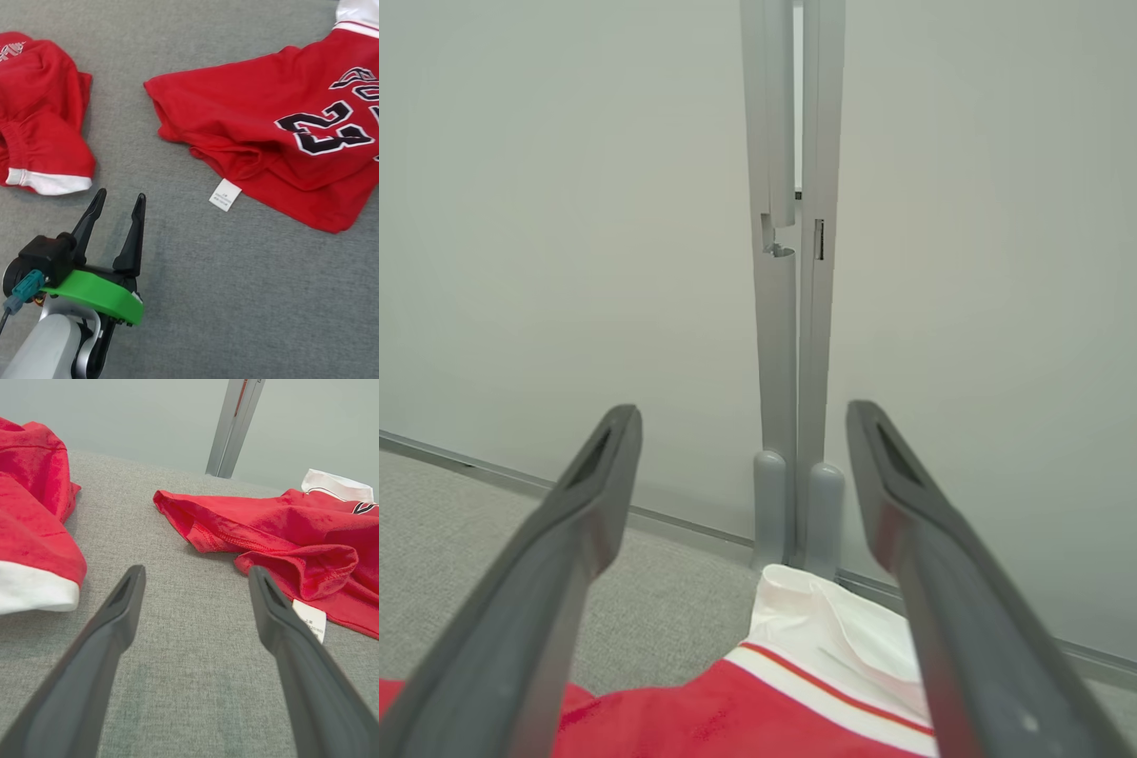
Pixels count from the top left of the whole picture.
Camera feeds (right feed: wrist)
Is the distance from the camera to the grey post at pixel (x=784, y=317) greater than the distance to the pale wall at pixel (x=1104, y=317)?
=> yes
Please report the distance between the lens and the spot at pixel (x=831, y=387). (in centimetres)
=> 51.4 centimetres
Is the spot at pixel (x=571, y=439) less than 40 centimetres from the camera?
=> no
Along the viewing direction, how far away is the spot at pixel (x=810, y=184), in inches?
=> 16.7 inches
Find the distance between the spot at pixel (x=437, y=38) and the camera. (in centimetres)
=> 48.5 centimetres
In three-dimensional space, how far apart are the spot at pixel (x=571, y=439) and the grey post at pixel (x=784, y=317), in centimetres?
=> 38.6 centimetres
